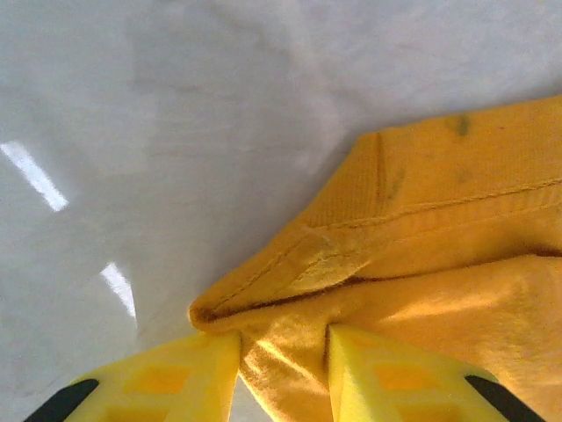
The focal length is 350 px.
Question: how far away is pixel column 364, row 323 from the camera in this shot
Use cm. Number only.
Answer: 9.0

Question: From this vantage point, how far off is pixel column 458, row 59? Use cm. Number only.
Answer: 7.5

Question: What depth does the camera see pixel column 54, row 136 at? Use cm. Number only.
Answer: 6.8

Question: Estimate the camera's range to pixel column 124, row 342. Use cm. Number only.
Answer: 8.8

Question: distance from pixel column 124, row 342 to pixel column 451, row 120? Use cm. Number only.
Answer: 9.6

